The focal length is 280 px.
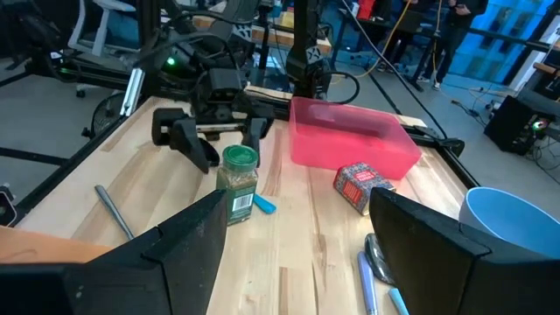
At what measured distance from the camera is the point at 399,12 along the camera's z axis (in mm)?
3486

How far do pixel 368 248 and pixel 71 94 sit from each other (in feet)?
8.31

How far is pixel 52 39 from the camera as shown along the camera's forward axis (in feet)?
2.07

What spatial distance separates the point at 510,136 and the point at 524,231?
10.327ft

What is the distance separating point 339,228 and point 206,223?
1.249 ft

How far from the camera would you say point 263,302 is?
1.036 ft

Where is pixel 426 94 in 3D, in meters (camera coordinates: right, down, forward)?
(2.163, -0.901, 4.131)

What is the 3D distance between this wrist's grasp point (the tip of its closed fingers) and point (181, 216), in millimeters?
47

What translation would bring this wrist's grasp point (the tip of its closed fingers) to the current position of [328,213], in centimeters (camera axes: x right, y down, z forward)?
(7.0, 7.4, 34.6)

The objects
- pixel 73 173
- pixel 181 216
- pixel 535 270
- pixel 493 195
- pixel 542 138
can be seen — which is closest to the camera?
pixel 535 270

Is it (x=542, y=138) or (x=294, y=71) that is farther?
(x=542, y=138)

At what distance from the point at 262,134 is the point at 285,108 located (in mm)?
274

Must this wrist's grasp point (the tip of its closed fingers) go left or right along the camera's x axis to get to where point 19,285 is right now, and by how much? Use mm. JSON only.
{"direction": "left", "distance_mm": 44}

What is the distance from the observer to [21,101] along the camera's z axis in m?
1.96

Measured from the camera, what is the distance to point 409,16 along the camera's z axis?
3.49 m

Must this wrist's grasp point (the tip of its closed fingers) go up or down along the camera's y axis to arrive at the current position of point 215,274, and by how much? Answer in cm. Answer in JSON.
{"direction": "down", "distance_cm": 2.0}

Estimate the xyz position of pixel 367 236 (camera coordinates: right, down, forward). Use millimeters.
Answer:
(124, 113, 397)

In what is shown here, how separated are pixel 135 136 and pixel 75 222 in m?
0.21

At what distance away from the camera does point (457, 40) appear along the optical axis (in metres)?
3.61

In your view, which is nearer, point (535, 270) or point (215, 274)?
point (535, 270)

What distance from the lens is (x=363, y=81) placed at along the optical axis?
12.812ft

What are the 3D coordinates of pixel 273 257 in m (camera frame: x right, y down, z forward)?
(-0.006, 0.132, 0.368)

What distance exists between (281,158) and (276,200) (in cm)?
12.3

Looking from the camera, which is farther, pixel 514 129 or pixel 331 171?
pixel 514 129

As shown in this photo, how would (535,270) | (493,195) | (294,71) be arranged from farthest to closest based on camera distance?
(294,71), (493,195), (535,270)

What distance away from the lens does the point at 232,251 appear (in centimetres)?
36.3

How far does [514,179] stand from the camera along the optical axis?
2448mm
